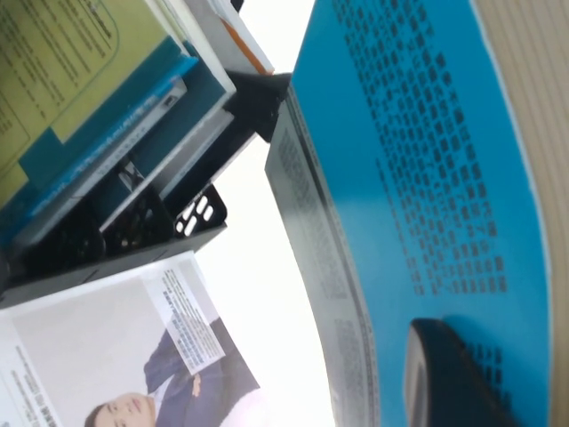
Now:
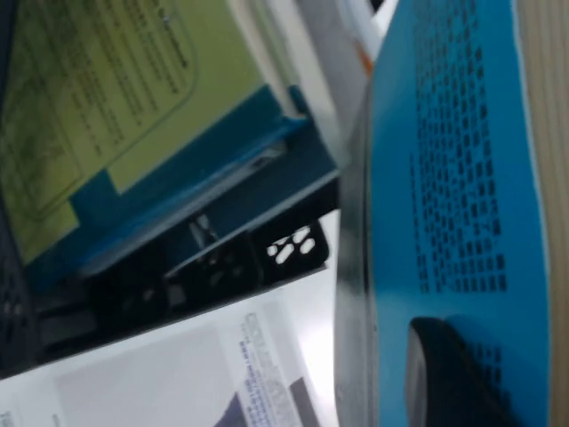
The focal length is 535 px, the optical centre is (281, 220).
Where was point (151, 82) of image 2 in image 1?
[84, 53]
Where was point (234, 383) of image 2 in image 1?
[163, 323]
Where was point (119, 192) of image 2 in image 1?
[62, 142]
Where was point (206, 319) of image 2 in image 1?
[133, 275]
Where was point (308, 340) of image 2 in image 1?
[220, 301]
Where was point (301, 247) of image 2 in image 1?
[204, 216]
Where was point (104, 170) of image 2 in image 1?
[49, 128]
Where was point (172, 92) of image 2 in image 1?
[101, 56]
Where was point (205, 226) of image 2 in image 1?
[132, 171]
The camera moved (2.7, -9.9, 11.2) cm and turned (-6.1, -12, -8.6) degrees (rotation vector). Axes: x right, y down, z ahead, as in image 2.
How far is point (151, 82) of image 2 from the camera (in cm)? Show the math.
In image 1: (84, 53)
Lens distortion: small
Corrected for the turn = (84, 53) rotated by (6.1, 12, 8.6) degrees = (229, -21)
Disparity in y = -21 - 82 = -103 px
Pixels from centre = -21 - 220 = -241 px
Depth = (focal length * move down - pixels from centre * move ahead) / disparity = (535 * (-9.9) - (-241) * 11.2) / (-103) = (-5296.5 - (-2699.2)) / (-103) = -2597.3 / (-103) = 25.2 cm
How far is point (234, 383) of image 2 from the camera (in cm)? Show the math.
In image 1: (163, 323)
Lens distortion: small
Corrected for the turn = (163, 323) rotated by (6.1, 12, 8.6) degrees = (268, 253)
Disparity in y = 253 - 383 = -130 px
Pixels from centre = 253 - 220 = 33 px
Depth = (focal length * move down - pixels from centre * move ahead) / disparity = (535 * (-9.9) - 33 * 11.2) / (-130) = (-5296.5 - 369.6) / (-130) = -5666.1 / (-130) = 43.6 cm
